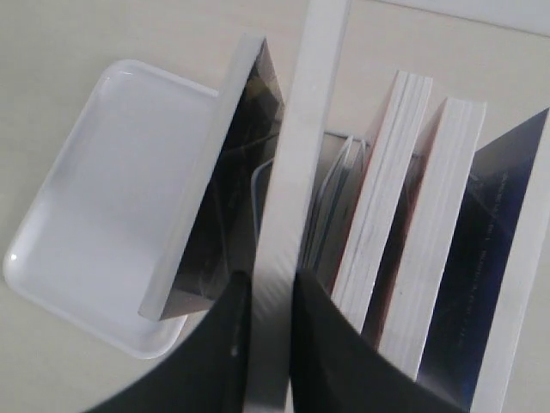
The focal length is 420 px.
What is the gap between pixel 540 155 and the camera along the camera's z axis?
18.6 centimetres

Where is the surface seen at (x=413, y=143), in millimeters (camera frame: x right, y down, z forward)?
(63, -20, 191)

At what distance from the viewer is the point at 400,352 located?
178mm

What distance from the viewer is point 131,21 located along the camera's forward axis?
0.481 metres

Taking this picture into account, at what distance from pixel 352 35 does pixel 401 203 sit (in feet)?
0.971

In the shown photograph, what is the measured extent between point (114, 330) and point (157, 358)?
1.97 inches

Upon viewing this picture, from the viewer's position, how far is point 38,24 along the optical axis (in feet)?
1.625

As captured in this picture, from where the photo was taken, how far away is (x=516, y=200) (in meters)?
0.189

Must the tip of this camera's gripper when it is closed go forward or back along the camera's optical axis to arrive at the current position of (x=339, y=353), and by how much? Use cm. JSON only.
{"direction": "back", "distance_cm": 4.3}

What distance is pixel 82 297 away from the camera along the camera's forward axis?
0.418m

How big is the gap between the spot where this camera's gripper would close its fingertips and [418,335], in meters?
0.088

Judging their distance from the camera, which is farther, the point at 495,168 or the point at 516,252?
the point at 495,168

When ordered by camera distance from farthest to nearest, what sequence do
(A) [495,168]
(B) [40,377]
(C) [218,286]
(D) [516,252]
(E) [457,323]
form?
1. (B) [40,377]
2. (C) [218,286]
3. (A) [495,168]
4. (E) [457,323]
5. (D) [516,252]

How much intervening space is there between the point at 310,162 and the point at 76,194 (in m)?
0.396

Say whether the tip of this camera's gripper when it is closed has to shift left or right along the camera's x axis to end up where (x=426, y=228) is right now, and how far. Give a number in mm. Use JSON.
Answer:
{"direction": "right", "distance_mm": 67}

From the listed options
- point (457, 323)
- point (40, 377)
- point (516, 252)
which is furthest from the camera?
point (40, 377)

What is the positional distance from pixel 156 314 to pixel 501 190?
0.570 feet

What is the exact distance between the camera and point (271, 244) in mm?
106

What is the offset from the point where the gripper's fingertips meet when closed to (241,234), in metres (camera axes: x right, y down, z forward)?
(-0.021, -0.002, 0.158)

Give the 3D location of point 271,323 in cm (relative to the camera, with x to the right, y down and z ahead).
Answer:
(0.0, 3.3, 10.4)

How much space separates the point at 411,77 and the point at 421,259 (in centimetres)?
8.3

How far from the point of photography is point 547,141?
187mm

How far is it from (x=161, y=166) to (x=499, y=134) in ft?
1.084

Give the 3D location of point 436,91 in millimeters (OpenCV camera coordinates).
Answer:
(159, -95, 418)

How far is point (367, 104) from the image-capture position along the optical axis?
424mm

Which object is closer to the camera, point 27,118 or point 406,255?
point 406,255

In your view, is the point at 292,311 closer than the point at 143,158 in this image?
Yes
